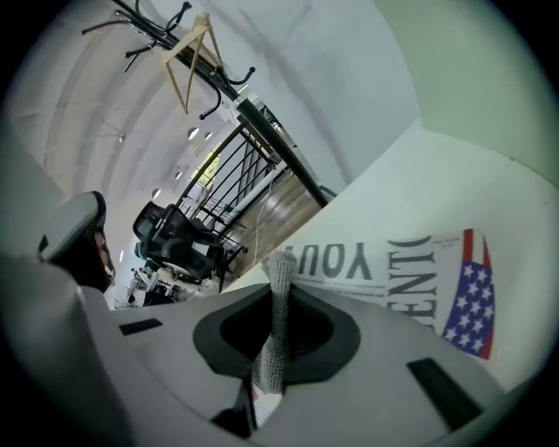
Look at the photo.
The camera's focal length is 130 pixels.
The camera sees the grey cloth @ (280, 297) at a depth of 9 centimeters.
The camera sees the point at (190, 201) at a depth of 164 centimeters.
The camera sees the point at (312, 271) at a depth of 10 centimeters.
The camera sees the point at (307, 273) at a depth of 11 centimeters.
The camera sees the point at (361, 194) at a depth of 15 centimeters.
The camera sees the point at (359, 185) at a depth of 16 centimeters.
